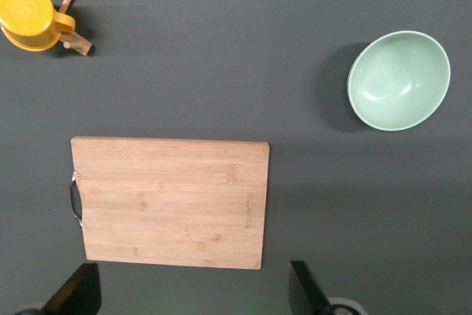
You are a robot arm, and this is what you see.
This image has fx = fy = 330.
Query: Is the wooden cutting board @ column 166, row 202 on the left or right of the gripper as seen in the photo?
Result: Left
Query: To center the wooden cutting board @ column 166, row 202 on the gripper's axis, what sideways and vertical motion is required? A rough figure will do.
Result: Left: 0.08 m and down: 0.05 m
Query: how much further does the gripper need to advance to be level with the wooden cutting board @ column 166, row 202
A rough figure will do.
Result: Around 0.40 m
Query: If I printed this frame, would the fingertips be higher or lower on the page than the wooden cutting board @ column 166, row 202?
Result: Lower
